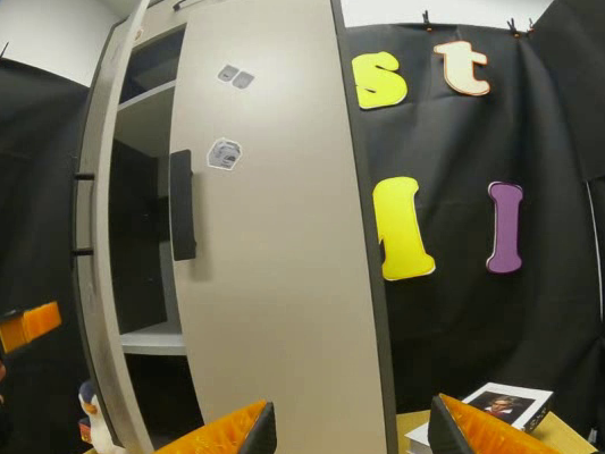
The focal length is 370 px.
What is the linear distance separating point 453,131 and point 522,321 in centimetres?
71.1

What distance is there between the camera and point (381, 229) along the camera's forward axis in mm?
898

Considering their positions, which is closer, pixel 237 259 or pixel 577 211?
pixel 237 259

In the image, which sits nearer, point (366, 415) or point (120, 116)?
point (366, 415)

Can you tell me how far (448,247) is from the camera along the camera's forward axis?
926 mm

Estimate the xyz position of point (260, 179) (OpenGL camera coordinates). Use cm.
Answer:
(-4.7, 5.9, -39.4)

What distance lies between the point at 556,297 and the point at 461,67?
3.113 feet

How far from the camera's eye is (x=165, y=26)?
22.12 inches

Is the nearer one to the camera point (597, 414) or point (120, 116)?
point (120, 116)

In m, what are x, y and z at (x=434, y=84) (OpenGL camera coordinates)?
(0.399, 0.527, -1.007)

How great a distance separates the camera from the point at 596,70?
0.90 metres

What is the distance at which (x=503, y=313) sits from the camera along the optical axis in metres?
0.94

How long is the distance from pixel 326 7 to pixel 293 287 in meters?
0.44

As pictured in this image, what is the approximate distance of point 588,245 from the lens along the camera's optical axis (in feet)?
3.28

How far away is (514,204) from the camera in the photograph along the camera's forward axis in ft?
3.18

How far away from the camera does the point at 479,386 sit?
91.0 cm

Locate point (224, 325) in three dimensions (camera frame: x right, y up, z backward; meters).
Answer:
(-0.089, -0.121, -0.380)

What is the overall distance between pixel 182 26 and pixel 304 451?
0.79 meters

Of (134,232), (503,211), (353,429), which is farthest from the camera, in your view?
(503,211)

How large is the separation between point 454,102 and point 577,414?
4.571ft

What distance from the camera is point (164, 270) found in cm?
82.5

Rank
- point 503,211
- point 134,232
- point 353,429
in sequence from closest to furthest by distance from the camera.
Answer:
point 353,429 < point 134,232 < point 503,211

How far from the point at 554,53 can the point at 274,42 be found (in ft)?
4.57
